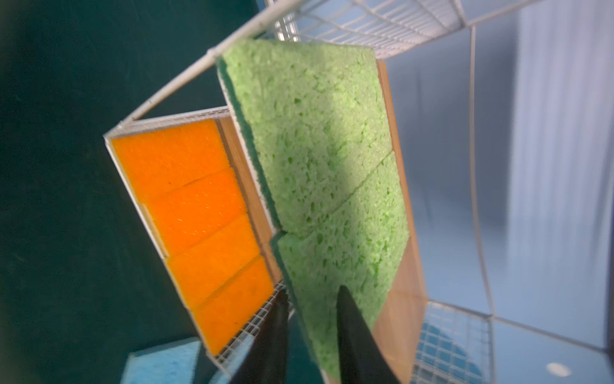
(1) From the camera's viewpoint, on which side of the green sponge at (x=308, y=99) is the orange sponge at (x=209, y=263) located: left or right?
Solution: Left.
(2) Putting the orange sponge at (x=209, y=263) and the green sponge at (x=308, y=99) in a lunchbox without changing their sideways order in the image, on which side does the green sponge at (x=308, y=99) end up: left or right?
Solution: Right.
